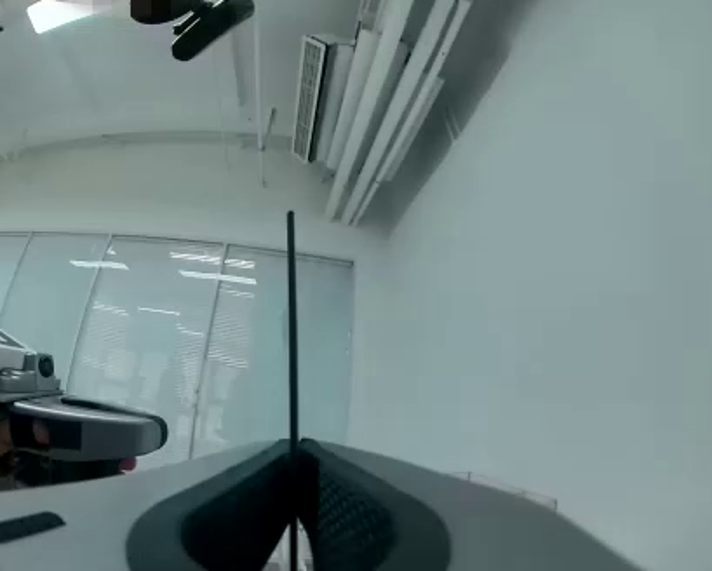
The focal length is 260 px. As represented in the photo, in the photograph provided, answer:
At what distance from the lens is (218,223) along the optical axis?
6.553 ft

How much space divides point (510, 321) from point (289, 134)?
2315 mm

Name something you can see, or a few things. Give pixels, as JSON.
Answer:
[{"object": "notebook", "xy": [289, 328]}]

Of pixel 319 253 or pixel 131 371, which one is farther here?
pixel 319 253

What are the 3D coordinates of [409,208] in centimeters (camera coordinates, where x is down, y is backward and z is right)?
(-61.5, -212.1, 43.8)

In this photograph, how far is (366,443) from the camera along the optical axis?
1626 mm

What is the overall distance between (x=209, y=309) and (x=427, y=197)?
1741 millimetres

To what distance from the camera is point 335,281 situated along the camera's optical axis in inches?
82.63

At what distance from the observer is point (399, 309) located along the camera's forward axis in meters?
1.932

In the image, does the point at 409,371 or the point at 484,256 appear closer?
the point at 484,256

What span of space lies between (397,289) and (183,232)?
179.7 cm

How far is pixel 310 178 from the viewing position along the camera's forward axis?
250.5 centimetres

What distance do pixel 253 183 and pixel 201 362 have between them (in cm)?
169.6

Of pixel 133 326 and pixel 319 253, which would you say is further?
pixel 319 253

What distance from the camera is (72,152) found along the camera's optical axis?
183.0cm

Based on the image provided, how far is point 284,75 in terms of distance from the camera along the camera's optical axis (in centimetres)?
182.6

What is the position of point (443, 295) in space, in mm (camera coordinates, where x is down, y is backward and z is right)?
(48, -1469, 481)

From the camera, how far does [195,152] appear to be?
226.1 cm
